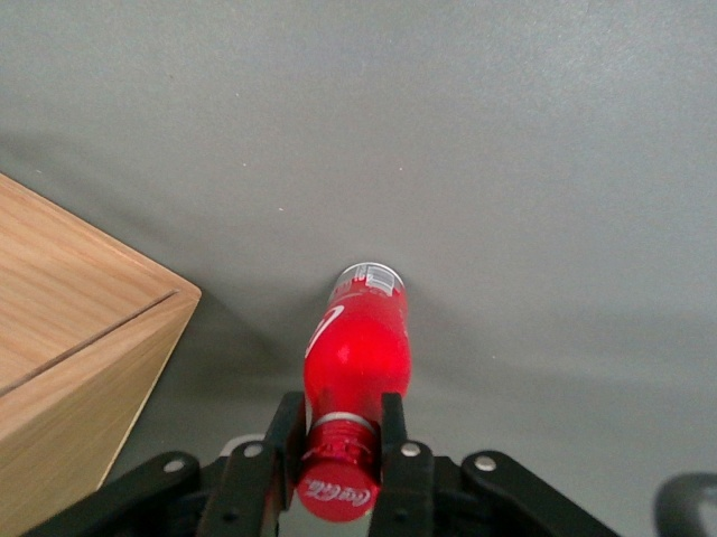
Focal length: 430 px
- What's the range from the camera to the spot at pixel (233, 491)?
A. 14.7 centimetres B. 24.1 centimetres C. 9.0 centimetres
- C
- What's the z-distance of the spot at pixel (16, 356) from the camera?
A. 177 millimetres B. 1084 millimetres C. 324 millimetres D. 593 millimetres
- A
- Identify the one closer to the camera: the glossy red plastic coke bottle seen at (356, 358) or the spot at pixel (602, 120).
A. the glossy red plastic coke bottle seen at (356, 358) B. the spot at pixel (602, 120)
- A
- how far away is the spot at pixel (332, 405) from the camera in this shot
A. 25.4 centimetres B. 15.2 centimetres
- B
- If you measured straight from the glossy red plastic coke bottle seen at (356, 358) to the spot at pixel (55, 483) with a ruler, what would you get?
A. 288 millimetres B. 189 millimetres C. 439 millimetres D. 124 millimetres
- B
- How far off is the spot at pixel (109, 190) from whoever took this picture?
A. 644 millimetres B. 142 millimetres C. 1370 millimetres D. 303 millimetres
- D
